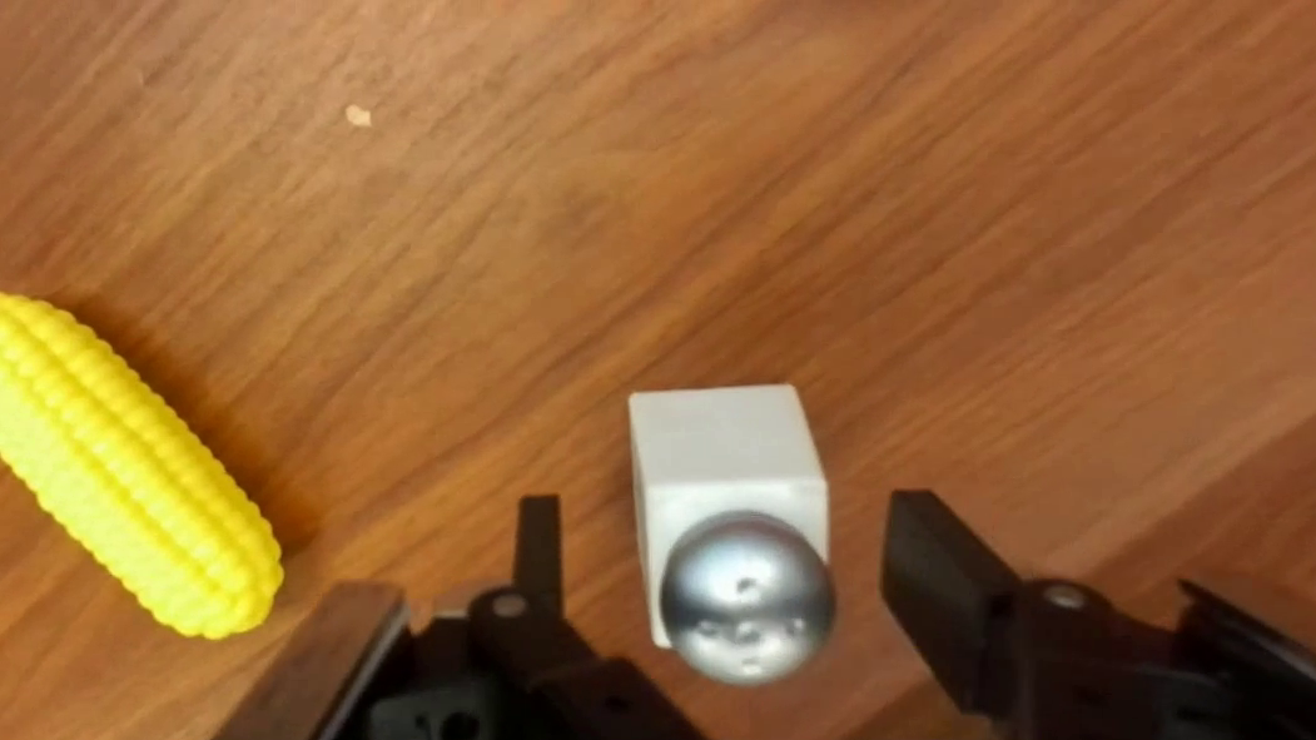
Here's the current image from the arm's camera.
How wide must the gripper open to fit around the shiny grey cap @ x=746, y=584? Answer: 2.6 centimetres.
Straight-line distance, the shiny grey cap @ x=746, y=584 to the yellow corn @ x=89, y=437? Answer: 13.8 centimetres.
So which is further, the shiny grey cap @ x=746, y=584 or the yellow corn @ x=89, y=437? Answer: The yellow corn.
